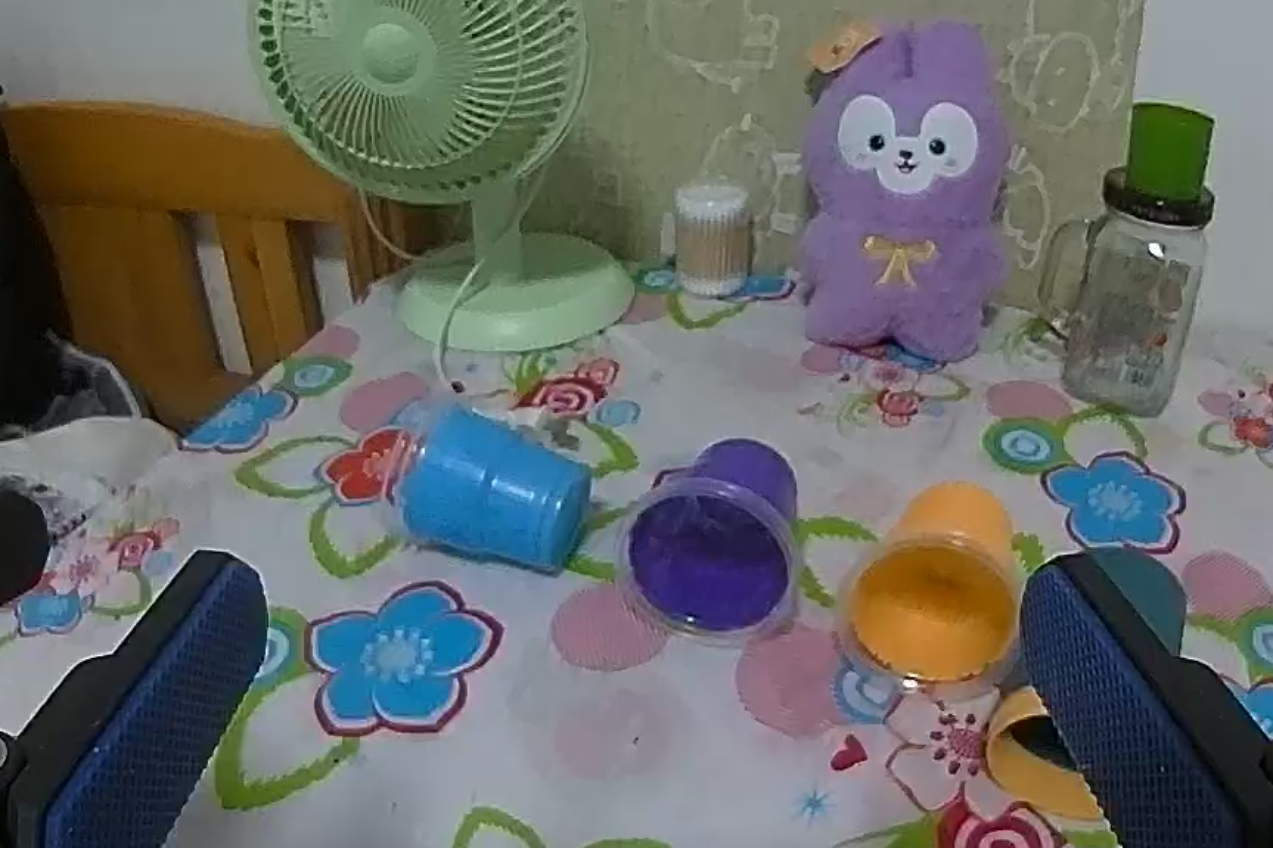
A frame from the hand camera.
With y measured upward from the image's bottom edge, which of the purple plush toy or the blue cup at <481, 487> comes first when sorting by y ascending? Answer: the blue cup
To approach the purple cup at <710, 540> from the side facing the green fan, do I come in from the right or left, in the camera view? Answer: left
If a tool must reach the purple plush toy from the side not facing the blue cup at <481, 487>, is that right or left, from the camera's view? Answer: right
From the camera's view, the space between the purple cup at <710, 540> and the blue cup at <481, 487> lies on which side of the purple cup at <710, 540>, left or right? Answer: left
If the purple plush toy were moved halfway toward the green fan, would it then be right of the green fan in the camera's view? Answer: yes
